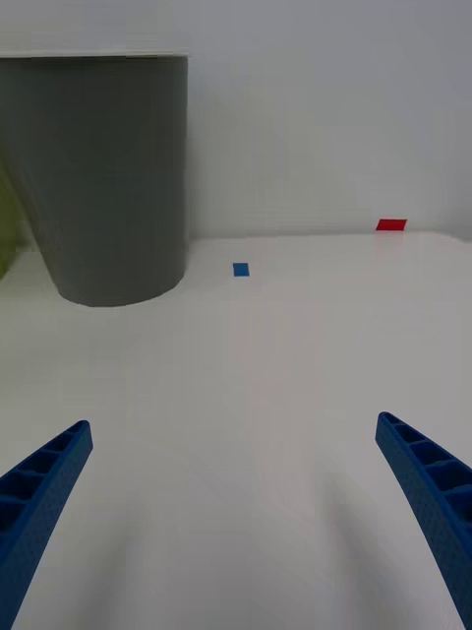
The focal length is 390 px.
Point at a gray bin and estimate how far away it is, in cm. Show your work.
Position in the image: (103, 178)
Edges: (94, 56), (94, 306)
Size in the image = 306 - 56 = 250 px
Actual size: about 23.1 cm
Depth = focal length * actual size / size in the image = 390 * 23.1 / 250 = 36.0 cm
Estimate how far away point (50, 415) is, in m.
0.290
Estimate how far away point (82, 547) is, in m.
0.212
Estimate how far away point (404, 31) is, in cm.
44.6
